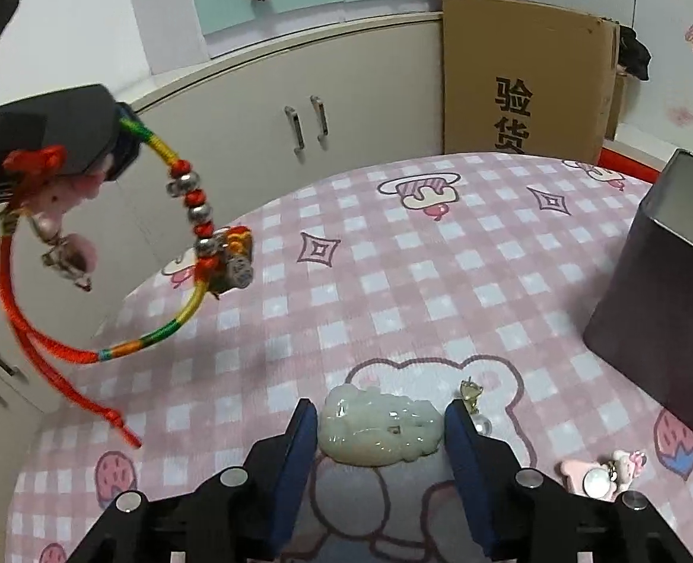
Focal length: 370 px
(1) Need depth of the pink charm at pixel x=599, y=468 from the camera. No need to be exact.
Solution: 4 in
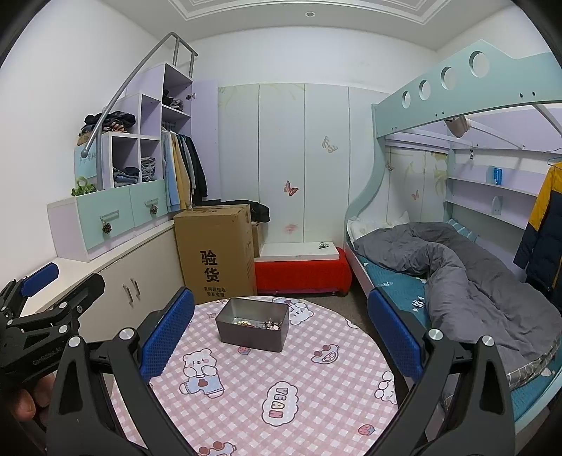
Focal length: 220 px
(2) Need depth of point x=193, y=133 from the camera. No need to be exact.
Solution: 65 in
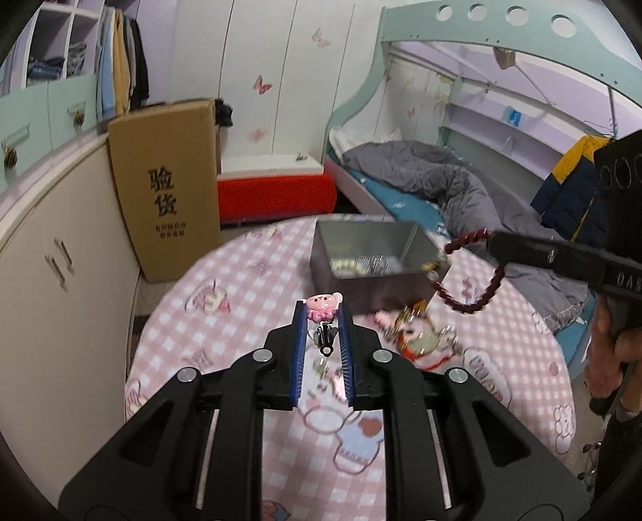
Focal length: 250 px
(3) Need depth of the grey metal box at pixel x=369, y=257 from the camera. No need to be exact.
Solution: 14 in
